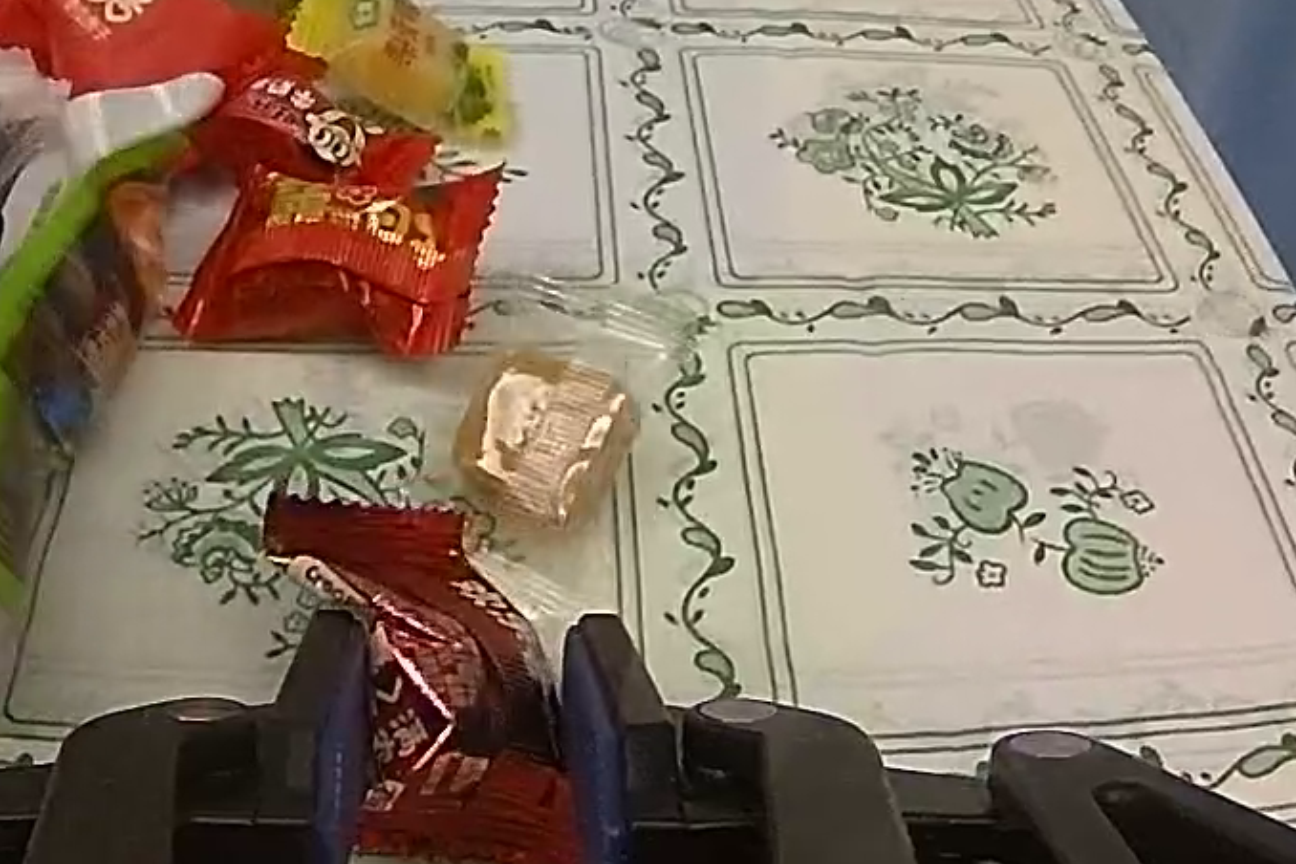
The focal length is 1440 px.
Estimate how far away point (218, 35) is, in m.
0.255
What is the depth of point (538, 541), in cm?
19.8
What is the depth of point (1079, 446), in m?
0.209
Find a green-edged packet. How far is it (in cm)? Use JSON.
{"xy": [44, 345], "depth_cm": 19.6}
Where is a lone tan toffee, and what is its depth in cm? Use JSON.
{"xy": [545, 434], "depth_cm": 20.2}
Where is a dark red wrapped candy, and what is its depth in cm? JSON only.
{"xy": [446, 669], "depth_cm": 13.7}
